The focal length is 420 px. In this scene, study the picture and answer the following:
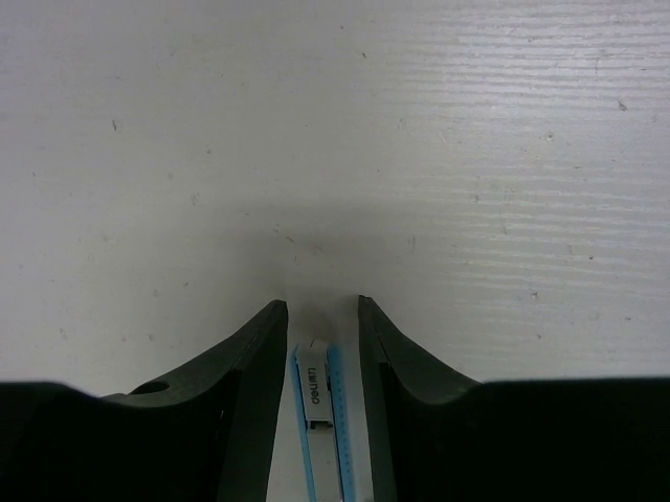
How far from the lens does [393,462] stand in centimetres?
5.8

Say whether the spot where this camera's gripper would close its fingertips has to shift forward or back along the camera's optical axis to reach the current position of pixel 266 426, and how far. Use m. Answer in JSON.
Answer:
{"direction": "back", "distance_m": 0.045}

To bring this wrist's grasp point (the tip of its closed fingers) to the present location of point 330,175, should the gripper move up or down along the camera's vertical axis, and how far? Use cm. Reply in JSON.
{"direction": "up", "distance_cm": 4.6}

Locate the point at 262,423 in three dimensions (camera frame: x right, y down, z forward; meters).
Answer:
(-0.018, 0.041, 0.099)

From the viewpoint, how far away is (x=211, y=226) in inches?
6.11

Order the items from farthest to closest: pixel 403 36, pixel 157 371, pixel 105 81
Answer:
pixel 157 371 > pixel 105 81 > pixel 403 36

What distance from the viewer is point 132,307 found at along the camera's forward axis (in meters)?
0.169

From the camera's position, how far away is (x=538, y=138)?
0.424 feet

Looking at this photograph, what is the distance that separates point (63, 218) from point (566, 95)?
0.621 ft

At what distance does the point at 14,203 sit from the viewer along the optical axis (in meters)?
0.169

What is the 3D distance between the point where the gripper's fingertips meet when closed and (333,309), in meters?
0.006

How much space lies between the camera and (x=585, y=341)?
13.9cm

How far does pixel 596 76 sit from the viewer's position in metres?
0.123

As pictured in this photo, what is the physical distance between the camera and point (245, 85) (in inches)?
5.60

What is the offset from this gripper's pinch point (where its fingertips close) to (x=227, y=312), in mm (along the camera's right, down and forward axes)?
(-37, 3, 12)

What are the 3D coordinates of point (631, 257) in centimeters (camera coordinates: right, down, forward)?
(9.5, 0.1, 13.1)

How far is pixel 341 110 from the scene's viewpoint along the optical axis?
138 millimetres

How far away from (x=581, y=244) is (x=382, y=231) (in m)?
0.065

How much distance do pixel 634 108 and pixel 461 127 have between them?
5.1 cm

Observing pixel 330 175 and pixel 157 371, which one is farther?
pixel 157 371

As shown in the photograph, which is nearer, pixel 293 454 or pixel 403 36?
pixel 403 36

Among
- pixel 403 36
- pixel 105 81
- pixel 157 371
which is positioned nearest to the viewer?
pixel 403 36

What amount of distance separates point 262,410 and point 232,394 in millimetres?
27

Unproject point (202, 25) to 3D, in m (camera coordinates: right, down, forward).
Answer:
(-0.046, -0.079, 0.141)

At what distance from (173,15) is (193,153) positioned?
47 millimetres

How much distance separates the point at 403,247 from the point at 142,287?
0.105 m
